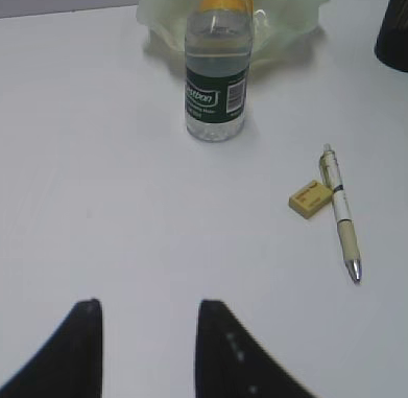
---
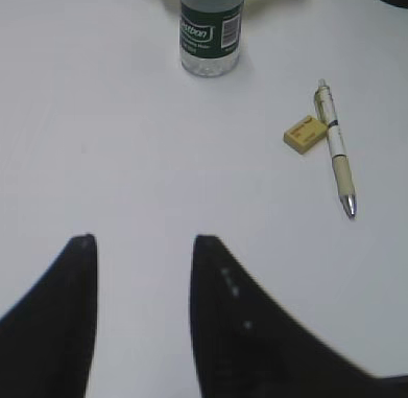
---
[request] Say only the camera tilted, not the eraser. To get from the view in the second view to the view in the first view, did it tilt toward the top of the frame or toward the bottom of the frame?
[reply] toward the top of the frame
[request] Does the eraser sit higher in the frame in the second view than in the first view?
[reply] yes
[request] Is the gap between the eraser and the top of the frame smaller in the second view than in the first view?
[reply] yes
